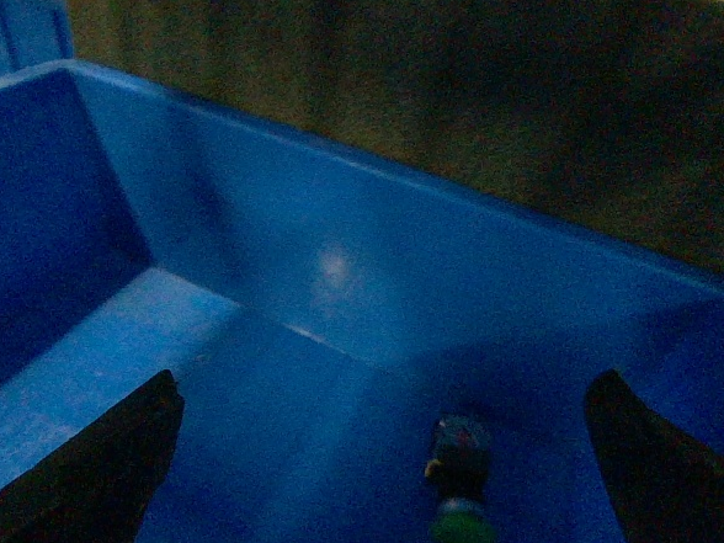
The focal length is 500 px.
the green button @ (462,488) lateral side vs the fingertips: right
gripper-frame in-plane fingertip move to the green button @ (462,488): right by 6.3 cm, then down by 19.1 cm
